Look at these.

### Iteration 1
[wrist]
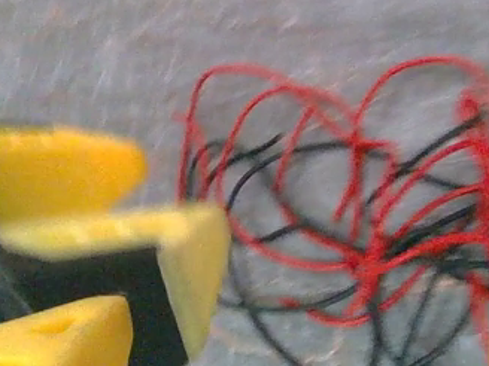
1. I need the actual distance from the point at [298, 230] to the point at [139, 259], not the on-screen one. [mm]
179 mm
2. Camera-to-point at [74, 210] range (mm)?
228 mm
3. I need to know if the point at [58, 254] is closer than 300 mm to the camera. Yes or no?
Yes

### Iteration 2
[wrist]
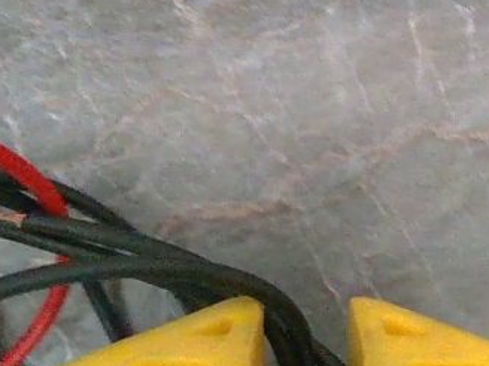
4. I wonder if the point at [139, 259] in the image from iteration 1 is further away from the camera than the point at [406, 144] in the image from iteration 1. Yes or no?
No
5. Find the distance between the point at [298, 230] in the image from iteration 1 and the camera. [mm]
309 mm

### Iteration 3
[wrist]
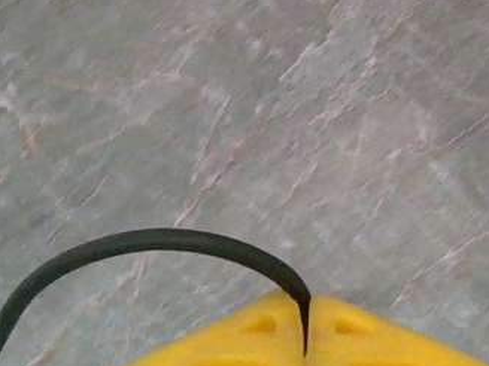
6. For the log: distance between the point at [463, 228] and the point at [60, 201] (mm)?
148 mm
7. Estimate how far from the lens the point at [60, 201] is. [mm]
229 mm

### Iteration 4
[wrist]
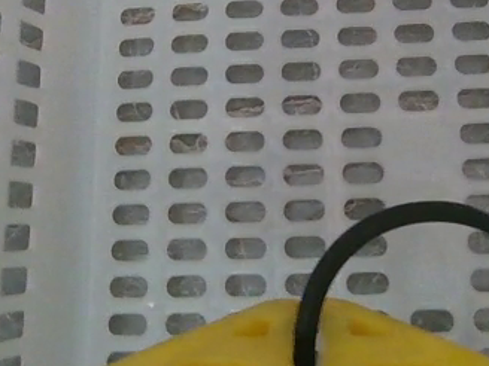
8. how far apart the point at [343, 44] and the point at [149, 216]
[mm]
71 mm
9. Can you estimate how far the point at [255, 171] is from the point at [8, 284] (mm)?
66 mm
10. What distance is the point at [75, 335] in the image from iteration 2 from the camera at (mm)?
127 mm
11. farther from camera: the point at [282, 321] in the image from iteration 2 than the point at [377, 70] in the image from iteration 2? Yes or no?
No

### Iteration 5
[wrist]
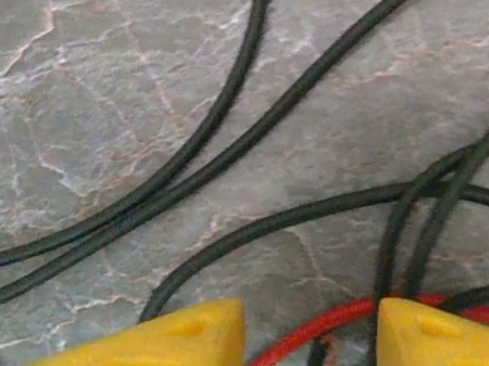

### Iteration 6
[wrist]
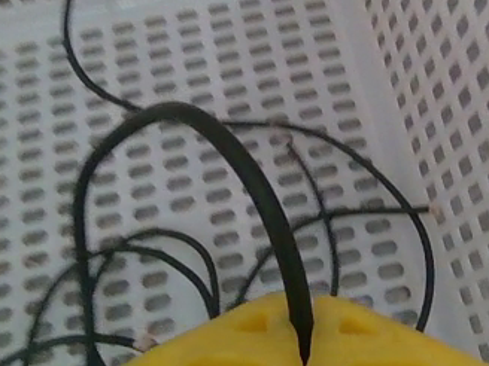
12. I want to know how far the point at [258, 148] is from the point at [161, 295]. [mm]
73 mm
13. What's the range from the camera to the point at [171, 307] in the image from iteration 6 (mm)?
245 mm
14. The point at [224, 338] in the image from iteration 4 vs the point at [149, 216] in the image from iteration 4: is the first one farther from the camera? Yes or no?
No
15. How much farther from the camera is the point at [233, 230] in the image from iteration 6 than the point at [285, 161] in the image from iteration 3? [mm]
34 mm
